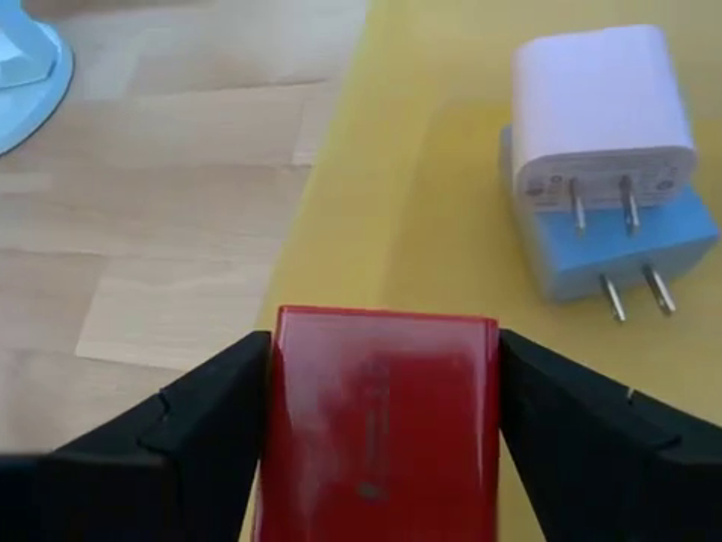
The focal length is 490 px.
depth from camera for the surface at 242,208 21.0 centimeters
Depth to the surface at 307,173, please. 21.0 centimeters
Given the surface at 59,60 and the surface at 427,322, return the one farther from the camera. the surface at 59,60
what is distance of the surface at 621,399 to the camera 7.2 centimeters
